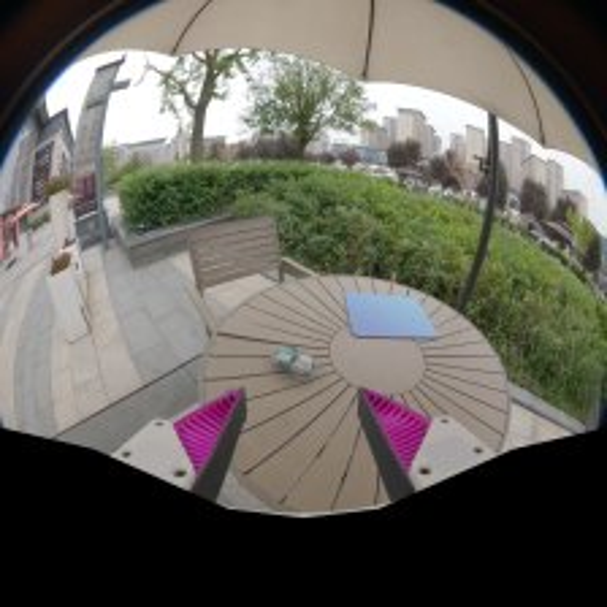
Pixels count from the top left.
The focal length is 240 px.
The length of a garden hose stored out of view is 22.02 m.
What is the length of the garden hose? The garden hose is 22.02 m long.
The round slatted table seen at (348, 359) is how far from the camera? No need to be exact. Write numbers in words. Twenty inches
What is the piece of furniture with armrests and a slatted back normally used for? Sitting on
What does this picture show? It shows an outdoor seating area with a round table and a chair next to greenery, seen from above a gripper with two bright magenta pads.
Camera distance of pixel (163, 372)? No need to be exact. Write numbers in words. Fifty-two inches
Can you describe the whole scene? A round slatted table stands outdoors under a beige canopy, with a flat blue rectangular item and a small multicoloured object on it. A slatted chair is beside the table, and green bushes grow behind it. Paving and tall white planters are on the left, with trees and tall buildings in the distance.
